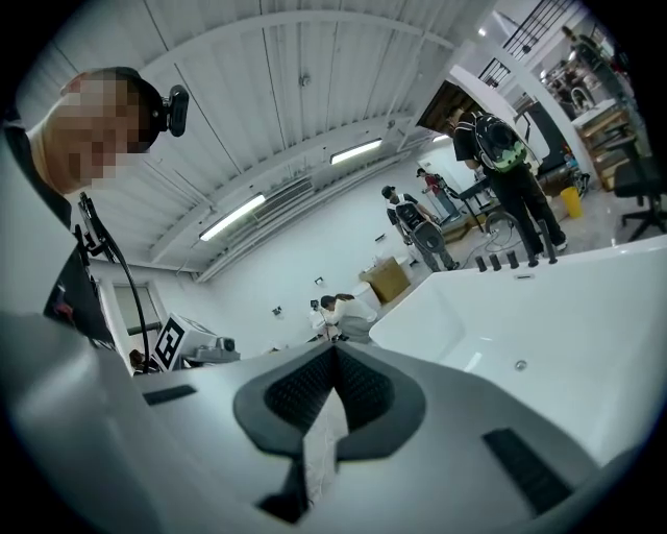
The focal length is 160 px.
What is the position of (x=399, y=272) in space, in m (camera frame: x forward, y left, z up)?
(2.481, -1.149, -0.183)

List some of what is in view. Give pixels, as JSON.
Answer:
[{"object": "stopper", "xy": [519, 365]}]

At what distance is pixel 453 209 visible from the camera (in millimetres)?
2764

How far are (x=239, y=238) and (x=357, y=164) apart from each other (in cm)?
274.6

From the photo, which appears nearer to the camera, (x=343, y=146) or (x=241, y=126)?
(x=241, y=126)

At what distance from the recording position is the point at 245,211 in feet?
6.195

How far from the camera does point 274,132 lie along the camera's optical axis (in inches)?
55.68

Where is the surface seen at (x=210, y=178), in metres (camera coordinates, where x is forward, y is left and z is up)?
(1.389, 1.291, 0.896)

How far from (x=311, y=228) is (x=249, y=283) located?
5.165 ft

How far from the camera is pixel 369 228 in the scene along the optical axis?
3172mm

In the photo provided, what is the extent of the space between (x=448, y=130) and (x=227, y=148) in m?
4.019

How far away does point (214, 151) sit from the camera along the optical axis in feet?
3.776

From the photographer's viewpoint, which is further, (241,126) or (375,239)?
(375,239)

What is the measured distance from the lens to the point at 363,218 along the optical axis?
10.469 feet

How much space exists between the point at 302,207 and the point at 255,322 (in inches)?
91.24

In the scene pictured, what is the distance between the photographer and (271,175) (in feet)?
6.618

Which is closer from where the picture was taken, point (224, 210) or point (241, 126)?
point (241, 126)

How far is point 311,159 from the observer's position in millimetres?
2195
